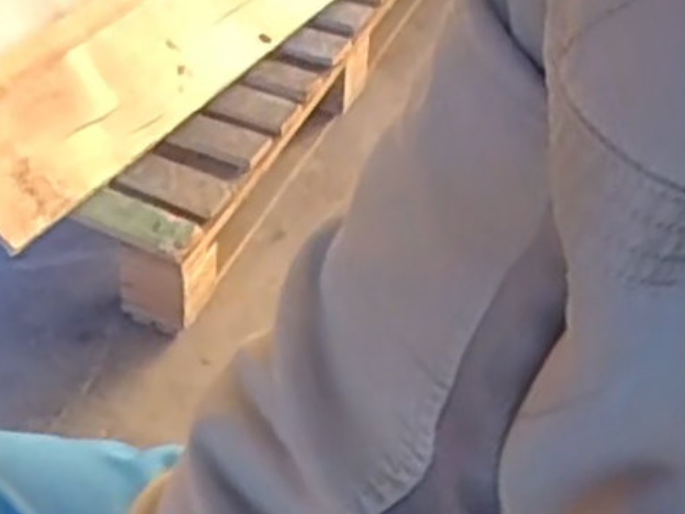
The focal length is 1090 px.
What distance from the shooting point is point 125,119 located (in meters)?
1.164

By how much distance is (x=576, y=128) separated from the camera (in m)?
0.223

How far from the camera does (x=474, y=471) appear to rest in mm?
295

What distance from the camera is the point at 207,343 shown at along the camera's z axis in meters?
1.137

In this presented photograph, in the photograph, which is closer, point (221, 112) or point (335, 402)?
point (335, 402)

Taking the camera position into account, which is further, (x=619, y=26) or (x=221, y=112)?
(x=221, y=112)

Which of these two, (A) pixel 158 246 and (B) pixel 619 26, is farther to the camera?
(A) pixel 158 246

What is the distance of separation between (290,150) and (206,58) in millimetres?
151

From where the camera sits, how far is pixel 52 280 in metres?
1.180

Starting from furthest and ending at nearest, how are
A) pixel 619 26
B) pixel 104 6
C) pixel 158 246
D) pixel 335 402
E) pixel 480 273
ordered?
pixel 104 6 > pixel 158 246 > pixel 335 402 > pixel 480 273 > pixel 619 26

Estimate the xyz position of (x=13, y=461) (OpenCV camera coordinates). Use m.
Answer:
(-0.161, 0.101, 0.527)

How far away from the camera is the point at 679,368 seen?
257 millimetres

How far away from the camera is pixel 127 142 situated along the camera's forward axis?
45.55 inches

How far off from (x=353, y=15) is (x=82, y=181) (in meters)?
0.459

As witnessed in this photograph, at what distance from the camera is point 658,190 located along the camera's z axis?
0.712 ft

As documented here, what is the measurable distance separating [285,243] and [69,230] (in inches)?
9.74

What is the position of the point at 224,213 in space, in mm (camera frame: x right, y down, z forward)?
(-124, -46, 1136)

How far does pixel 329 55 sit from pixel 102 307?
0.418 m

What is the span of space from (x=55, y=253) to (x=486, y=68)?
0.988 metres

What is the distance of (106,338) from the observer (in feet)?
3.747

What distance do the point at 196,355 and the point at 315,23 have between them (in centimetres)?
46.7

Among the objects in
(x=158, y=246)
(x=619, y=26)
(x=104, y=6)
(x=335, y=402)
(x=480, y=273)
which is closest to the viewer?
(x=619, y=26)

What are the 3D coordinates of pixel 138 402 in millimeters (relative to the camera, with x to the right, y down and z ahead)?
(-206, 147, 1094)
